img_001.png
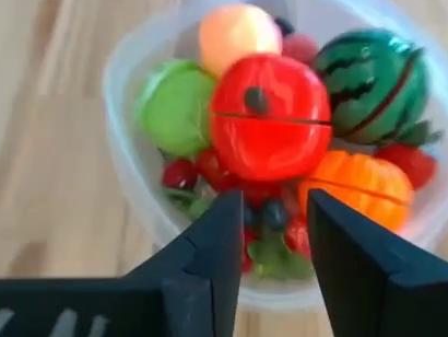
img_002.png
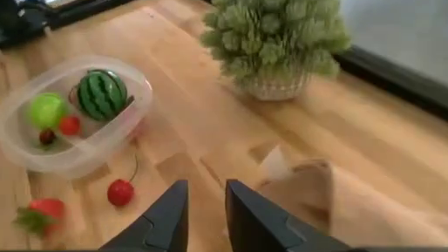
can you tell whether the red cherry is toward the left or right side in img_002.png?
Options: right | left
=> left
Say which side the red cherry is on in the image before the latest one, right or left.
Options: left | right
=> right
